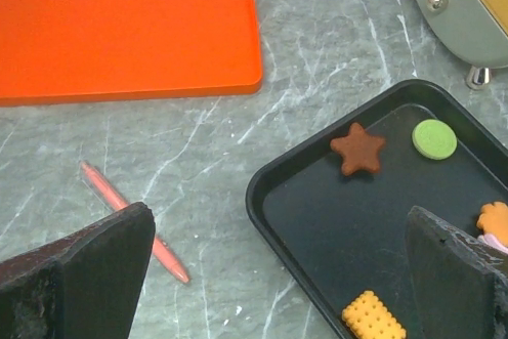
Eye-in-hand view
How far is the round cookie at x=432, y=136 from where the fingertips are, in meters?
0.327
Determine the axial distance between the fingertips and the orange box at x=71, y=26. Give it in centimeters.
32.4
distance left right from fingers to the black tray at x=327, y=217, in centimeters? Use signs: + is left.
-3.4
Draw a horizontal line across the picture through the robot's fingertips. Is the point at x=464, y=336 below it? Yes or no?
yes
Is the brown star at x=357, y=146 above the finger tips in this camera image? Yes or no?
yes
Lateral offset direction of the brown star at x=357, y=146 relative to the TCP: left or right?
right
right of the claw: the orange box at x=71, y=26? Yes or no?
no
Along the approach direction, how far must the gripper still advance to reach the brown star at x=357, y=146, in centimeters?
19.1
